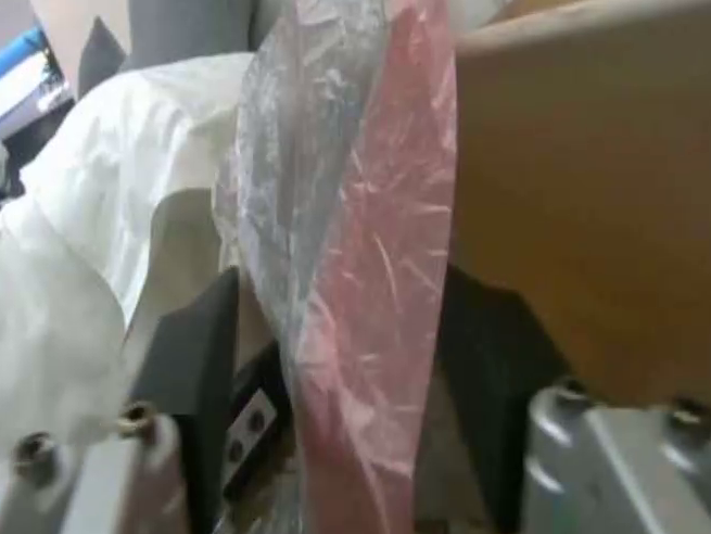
Question: For this image, determine the depth of the surface at 132,281. Give it in centimetres.
Answer: Approx. 37.1 cm

Question: Tell me the distance from the viewpoint to the surface at 144,73. Give it in centimetres.
Answer: Approx. 46.9 cm

Question: Less than 20 cm from the camera: is that where the surface at 93,134 is? Write 1 for yes and 0 for no.
Answer: 0

Question: Tell me how far into the scene the surface at 122,224 sits, measured from the camera. Give it in centimetres.
Answer: Approx. 40.9 cm

Question: Let me know the depth of the surface at 39,352. Give it in centimetres.
Answer: Approx. 40.9 cm

